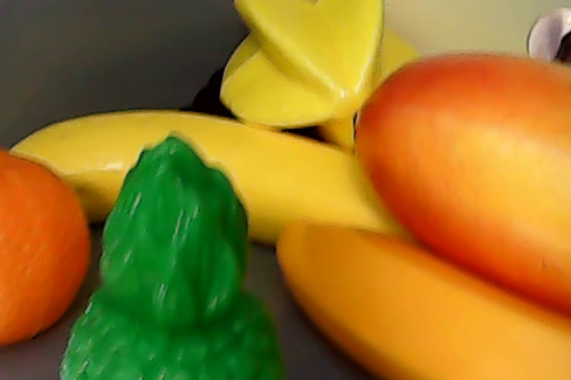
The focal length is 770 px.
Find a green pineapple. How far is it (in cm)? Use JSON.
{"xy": [172, 375], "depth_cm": 12.0}
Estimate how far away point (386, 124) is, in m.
0.174
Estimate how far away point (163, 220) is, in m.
0.109
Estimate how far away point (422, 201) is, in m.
0.169
